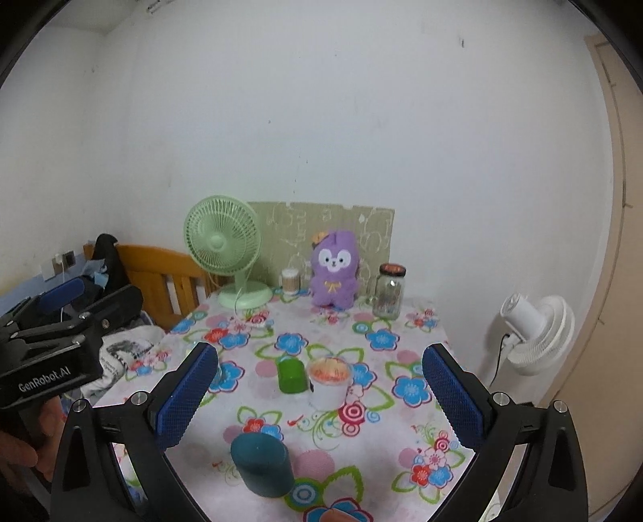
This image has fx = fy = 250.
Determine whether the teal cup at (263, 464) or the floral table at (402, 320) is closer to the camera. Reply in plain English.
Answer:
Closer: the teal cup
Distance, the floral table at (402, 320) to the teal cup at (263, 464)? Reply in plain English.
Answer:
21.5 inches
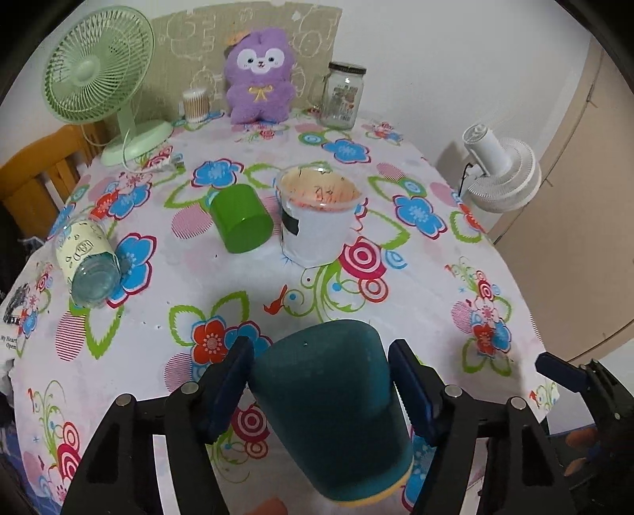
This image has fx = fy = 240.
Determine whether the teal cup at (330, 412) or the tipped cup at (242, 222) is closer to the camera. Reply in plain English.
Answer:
Closer: the teal cup
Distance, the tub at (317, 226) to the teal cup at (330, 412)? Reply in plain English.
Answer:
5.6 inches
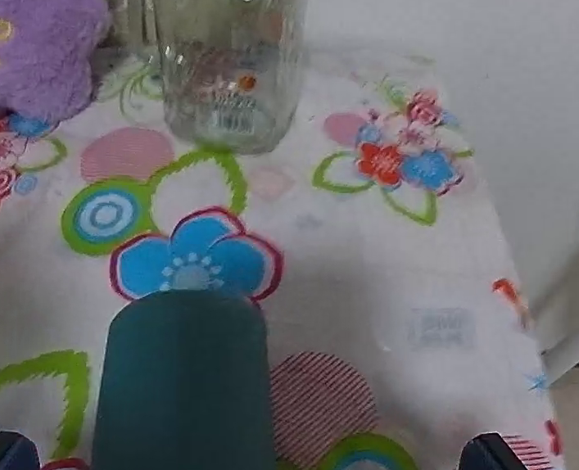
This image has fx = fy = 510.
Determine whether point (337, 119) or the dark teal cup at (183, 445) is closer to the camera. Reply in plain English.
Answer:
Closer: the dark teal cup at (183, 445)
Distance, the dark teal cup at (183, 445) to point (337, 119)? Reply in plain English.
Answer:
9.8 inches
